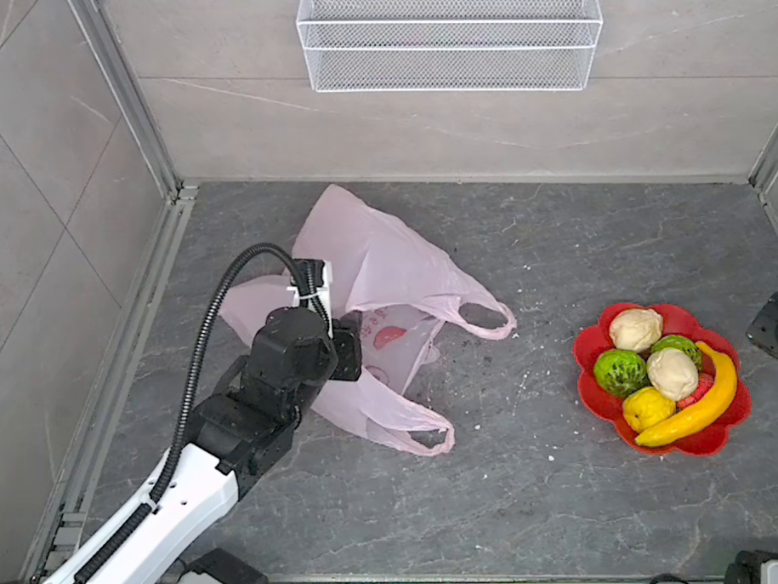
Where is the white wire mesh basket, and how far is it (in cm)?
(358, 43), 95.5 cm
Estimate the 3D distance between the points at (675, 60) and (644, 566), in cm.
78.8
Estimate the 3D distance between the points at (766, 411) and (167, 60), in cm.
111.8
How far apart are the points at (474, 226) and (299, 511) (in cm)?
57.0
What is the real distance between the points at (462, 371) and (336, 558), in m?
0.314
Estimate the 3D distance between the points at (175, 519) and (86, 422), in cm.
60.0
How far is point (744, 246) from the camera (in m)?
1.137
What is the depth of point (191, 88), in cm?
110.1
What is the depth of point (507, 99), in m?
1.136
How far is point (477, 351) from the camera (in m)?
0.991
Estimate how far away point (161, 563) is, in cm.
48.1
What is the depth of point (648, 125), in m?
1.168
